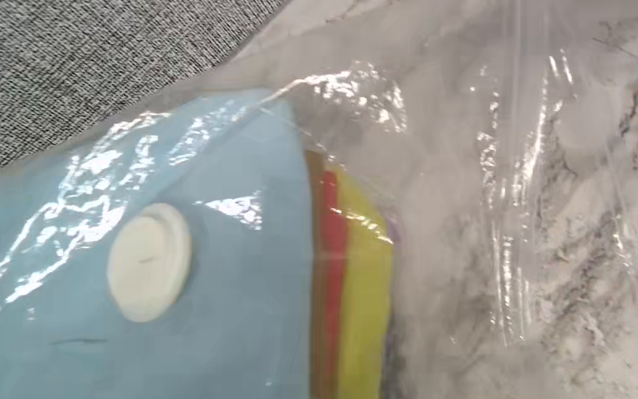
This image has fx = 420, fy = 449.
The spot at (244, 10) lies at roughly 21 inches from the camera.
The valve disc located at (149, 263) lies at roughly 8 inches from the camera.
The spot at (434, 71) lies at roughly 14 inches from the camera.
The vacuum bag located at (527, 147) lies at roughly 12 inches from the camera.
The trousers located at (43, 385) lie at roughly 8 inches from the camera.
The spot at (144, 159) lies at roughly 9 inches from the camera.
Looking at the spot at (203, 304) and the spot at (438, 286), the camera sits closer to the spot at (203, 304).
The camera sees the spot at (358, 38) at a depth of 17 inches.
